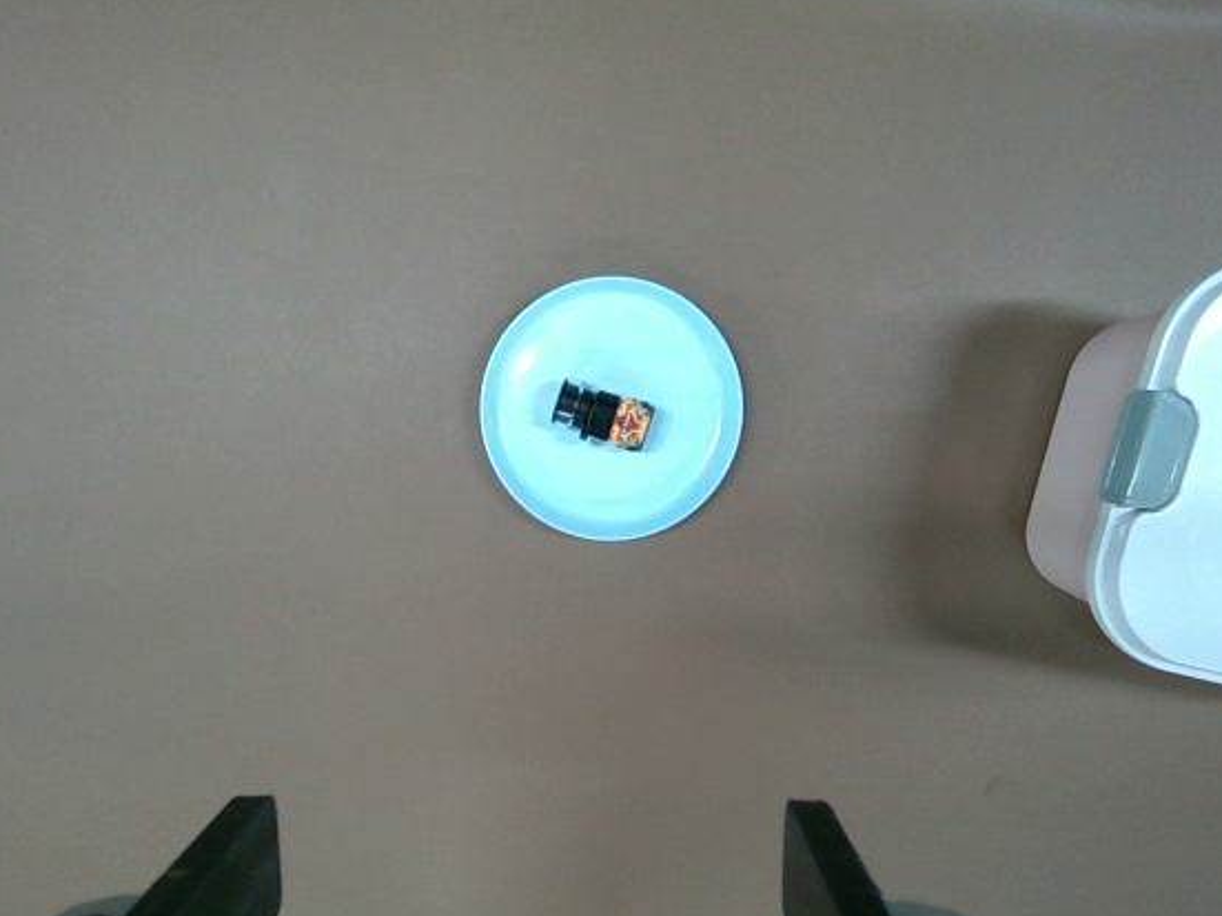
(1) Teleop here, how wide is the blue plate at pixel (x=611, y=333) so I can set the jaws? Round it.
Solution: About 19 cm.
